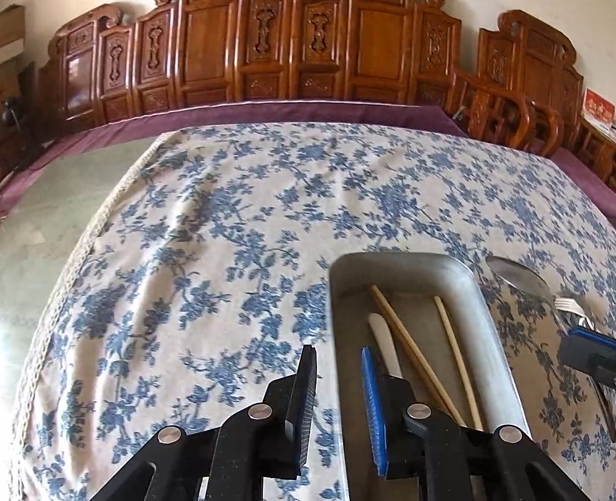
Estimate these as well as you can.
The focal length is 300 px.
Operator: Which of the two, the flowered cloth located at [243, 240] or the white knife located at [385, 338], is further from the camera?
Robot: the flowered cloth
Operator: How distant is the white knife located at [385, 338] from the carved wooden bench located at [292, 60]?
Robot: Roughly 1.160 m.
Operator: Which is nearest the camera out of the metal tray located at [494, 338] and the carved wooden bench located at [292, 60]?
Robot: The metal tray, by the look of it.
Operator: How far back from the lens is pixel [196, 61]?
Robot: Looks like 1.011 m.
Operator: how much farther is pixel [528, 95] compared to pixel [197, 215]
Robot: 0.648 m, approximately.
Operator: Range to pixel [417, 143]?
Robot: Estimated at 0.532 m.
Operator: Which one is more in the foreground, pixel [448, 81] or pixel [543, 237]?
Robot: Pretty sure it's pixel [543, 237].
